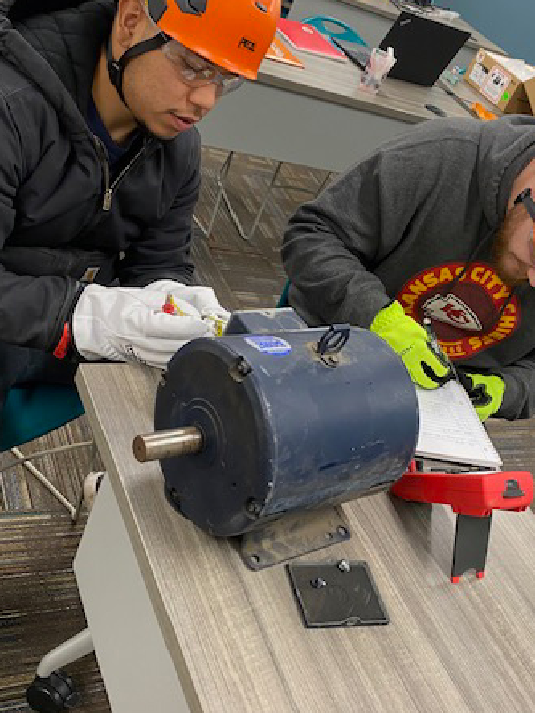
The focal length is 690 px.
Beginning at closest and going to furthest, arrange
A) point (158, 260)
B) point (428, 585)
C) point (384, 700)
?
point (384, 700) → point (428, 585) → point (158, 260)

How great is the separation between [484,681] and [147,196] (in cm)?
96

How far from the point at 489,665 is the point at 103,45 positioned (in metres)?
1.08

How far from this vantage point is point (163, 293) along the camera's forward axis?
44.1 inches

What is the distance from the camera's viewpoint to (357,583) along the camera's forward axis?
0.82 meters

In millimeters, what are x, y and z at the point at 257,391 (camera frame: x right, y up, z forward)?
(-9, -33, 670)

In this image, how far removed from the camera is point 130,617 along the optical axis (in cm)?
95

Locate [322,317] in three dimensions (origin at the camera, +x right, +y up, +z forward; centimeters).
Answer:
(12, 8, 144)

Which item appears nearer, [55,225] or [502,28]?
[55,225]

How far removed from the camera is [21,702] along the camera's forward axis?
54.7 inches

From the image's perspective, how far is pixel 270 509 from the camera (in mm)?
704

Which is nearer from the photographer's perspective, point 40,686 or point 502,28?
point 40,686

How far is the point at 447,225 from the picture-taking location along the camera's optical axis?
138 centimetres

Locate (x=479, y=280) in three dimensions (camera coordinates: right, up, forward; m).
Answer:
(0.45, 0.16, 1.43)

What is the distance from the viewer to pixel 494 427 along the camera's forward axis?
2.69 metres

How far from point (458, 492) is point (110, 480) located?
447 mm

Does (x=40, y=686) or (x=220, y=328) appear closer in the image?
(x=220, y=328)

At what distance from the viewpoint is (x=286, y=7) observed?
10.6 ft

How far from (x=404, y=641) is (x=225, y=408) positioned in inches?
13.7

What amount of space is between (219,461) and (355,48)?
2485mm

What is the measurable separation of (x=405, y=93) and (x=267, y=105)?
0.67m

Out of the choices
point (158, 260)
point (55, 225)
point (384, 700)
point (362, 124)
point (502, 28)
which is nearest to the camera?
point (384, 700)

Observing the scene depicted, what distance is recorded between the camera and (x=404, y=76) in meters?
2.73
